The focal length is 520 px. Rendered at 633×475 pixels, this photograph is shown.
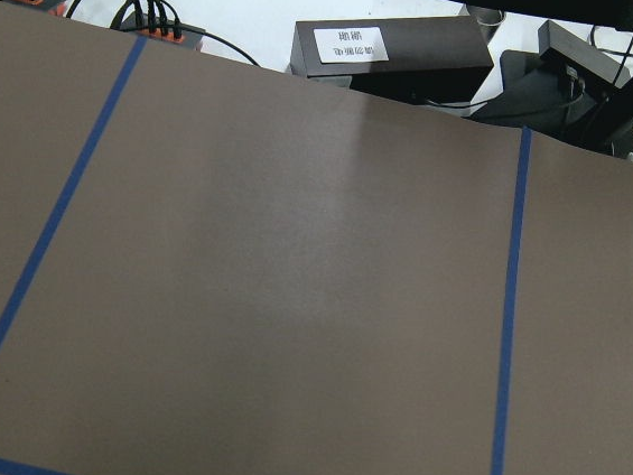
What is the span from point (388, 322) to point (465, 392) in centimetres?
8.5

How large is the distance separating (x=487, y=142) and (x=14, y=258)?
444mm

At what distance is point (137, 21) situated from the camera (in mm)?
558

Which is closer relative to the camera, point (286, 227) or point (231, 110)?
point (286, 227)

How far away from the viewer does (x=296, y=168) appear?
482mm

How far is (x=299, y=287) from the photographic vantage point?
1.452ft

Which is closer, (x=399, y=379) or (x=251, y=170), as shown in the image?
(x=399, y=379)

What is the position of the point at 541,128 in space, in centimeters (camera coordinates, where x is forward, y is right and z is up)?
(59.6, 25.7, 12.5)

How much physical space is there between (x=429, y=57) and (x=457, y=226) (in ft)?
0.70

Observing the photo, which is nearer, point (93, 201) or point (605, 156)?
point (93, 201)

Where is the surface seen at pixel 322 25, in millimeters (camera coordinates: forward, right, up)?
(580, 6, 236)

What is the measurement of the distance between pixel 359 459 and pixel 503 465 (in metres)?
0.12

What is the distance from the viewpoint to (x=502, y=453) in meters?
0.41

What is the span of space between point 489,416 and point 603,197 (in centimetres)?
24.7

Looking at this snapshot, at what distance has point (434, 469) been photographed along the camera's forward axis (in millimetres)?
404

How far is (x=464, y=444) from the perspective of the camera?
1.357ft

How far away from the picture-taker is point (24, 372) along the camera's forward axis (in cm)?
39.1

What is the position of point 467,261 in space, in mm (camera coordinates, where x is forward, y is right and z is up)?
(470, 137, -22)

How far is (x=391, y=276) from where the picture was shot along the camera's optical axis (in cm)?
45.6

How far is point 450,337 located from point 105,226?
31.1 cm

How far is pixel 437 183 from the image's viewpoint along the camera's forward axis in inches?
19.46

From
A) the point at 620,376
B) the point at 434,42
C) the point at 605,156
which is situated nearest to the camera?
the point at 620,376

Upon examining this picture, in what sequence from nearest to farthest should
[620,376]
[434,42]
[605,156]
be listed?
[620,376] → [605,156] → [434,42]
